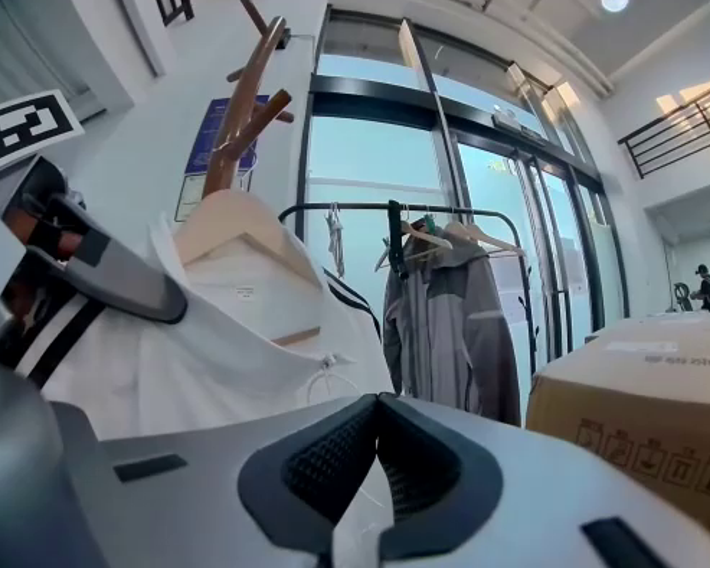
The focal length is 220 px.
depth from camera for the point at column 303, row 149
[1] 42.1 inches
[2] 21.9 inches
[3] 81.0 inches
1
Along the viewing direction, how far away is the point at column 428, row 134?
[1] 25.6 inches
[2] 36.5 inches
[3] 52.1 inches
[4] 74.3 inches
3
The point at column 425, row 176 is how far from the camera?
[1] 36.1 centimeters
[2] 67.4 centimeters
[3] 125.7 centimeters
3
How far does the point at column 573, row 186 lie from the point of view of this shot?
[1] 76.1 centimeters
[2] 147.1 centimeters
2
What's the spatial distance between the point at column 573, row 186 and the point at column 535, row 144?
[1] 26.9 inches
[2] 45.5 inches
1
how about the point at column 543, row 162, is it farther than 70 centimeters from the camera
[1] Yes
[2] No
1
